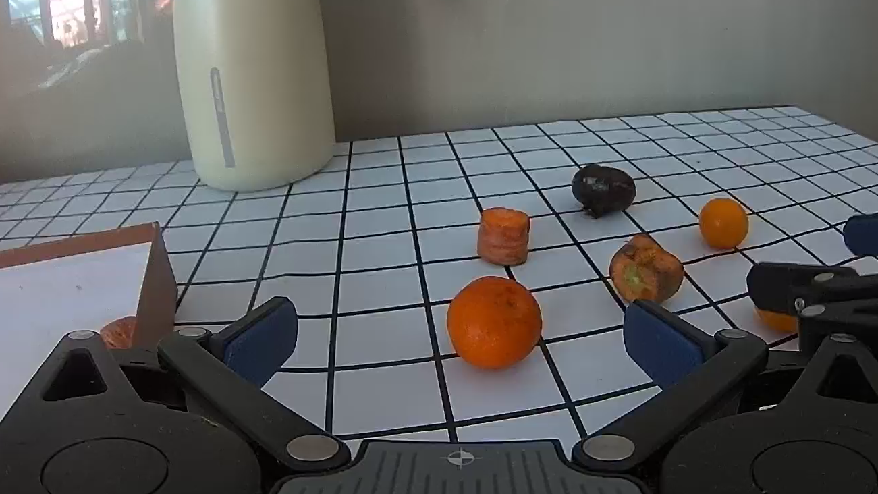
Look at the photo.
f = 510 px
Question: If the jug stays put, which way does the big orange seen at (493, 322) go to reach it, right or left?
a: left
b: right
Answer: a

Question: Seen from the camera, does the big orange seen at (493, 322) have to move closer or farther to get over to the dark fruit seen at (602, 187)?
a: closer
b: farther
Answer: b

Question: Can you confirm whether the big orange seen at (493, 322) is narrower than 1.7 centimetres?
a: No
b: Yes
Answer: a

